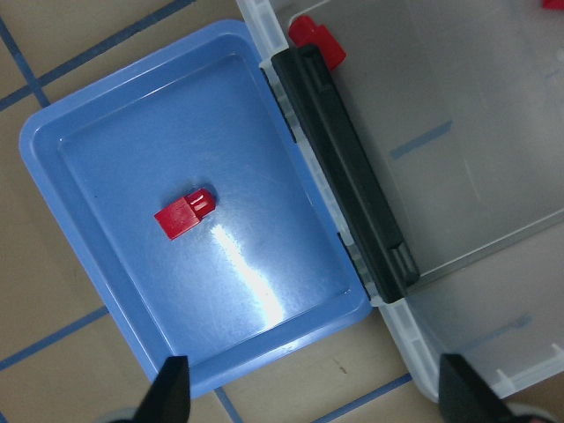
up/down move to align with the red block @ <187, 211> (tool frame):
up 32 millimetres
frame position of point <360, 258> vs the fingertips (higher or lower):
higher
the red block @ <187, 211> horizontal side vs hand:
left
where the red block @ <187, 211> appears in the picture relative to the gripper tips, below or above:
above
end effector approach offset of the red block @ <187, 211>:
255 millimetres
